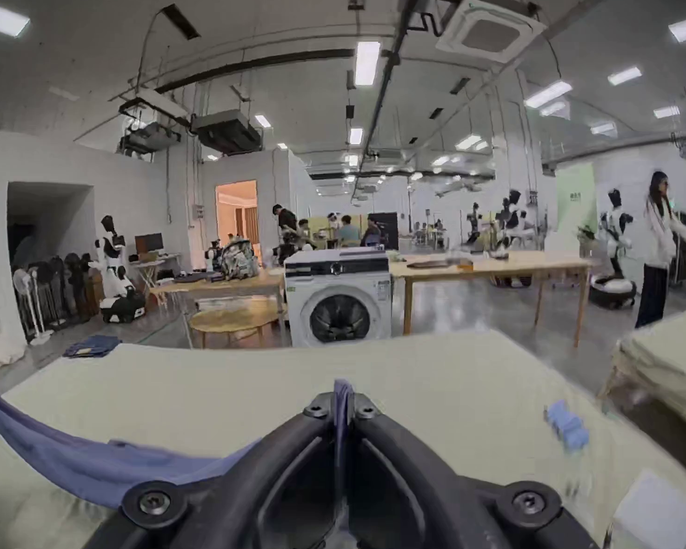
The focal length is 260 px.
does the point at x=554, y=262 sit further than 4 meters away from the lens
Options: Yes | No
No
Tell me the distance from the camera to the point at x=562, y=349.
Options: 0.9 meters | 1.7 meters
1.7 meters
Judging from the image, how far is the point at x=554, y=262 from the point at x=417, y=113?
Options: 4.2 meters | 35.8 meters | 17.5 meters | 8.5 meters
8.5 meters
